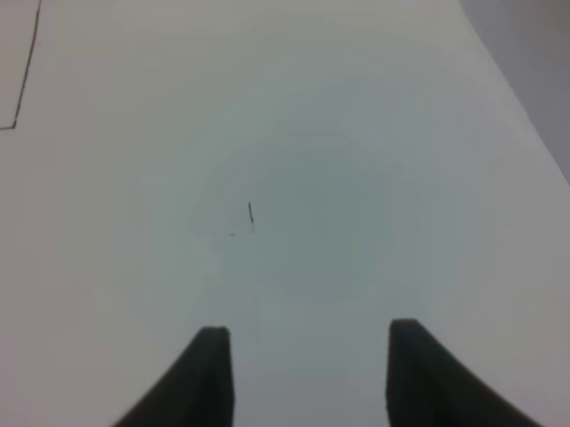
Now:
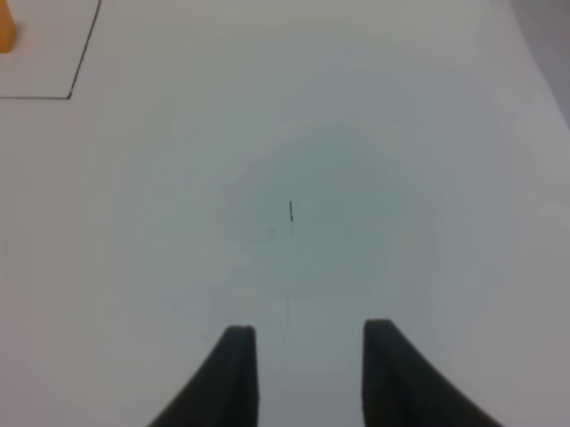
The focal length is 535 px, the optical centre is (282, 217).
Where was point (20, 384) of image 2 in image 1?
out of view
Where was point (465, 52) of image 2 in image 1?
[406, 34]
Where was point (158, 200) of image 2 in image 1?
[115, 218]
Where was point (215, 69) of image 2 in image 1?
[160, 80]
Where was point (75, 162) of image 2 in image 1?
[27, 190]
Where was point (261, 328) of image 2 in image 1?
[234, 329]
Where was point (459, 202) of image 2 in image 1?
[414, 182]
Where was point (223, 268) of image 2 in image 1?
[188, 277]
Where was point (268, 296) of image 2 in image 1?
[236, 299]
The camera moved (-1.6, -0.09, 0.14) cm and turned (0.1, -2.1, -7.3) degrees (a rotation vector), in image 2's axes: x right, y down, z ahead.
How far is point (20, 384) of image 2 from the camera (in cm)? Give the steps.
Same point in image 1: out of view, so can't triangulate
Depth ≈ 33.6 cm
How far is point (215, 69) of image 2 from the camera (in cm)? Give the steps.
Same point in image 1: (160, 80)
Lens distortion: small
Corrected for the turn = (160, 80) rotated by (-0.1, 2.1, 7.3) degrees = (199, 69)
Disparity in x = 199 - 215 = -16 px
Pixels from centre = 199 - 282 = -83 px
Depth = (focal length × move right - pixels from centre × move ahead) / disparity = (535 × (-1.6) - (-83) × 0.14) / (-16) = (-856 - (-11.62)) / (-16) = -844.38 / (-16) = 52.8 cm
